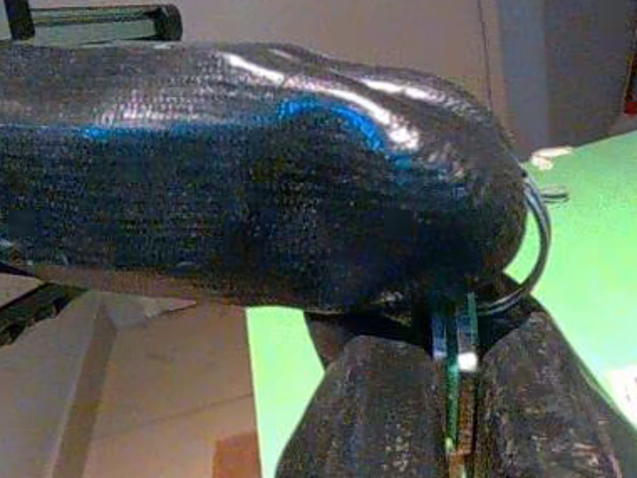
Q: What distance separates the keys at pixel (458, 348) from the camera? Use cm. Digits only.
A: 8.0
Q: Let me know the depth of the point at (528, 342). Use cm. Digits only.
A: 7.8
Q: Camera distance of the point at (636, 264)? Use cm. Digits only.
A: 57.1
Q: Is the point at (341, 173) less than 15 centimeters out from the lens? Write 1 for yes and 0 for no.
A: 1
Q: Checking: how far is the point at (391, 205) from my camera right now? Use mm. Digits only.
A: 79
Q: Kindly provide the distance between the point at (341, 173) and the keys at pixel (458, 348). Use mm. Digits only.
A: 25
